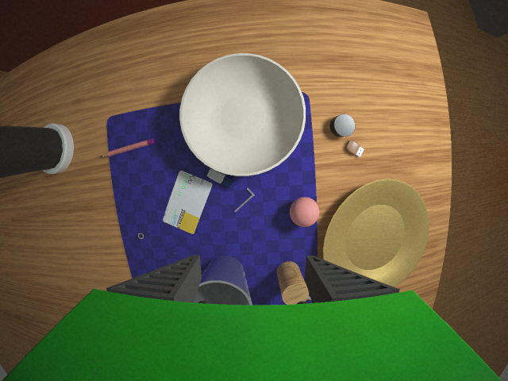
<question>How far would the fingers have to move in a straight line to touch the bowl at [242, 114]?
[1] 0.139 m
[2] 0.257 m
[3] 0.075 m</question>
<answer>2</answer>
<question>How far would the fingers have to move in a straight line to touch the hex key?
[1] 1.818 m
[2] 0.456 m
[3] 0.229 m
[4] 0.911 m</question>
<answer>3</answer>
<question>How far would the fingers have to move in a straight line to touch the cylinder at [291, 283]?
[1] 0.365 m
[2] 0.654 m
[3] 0.203 m</question>
<answer>3</answer>
<question>How far would the fingers have to move in a straight line to touch the ball?
[1] 0.104 m
[2] 0.204 m
[3] 0.400 m</question>
<answer>2</answer>
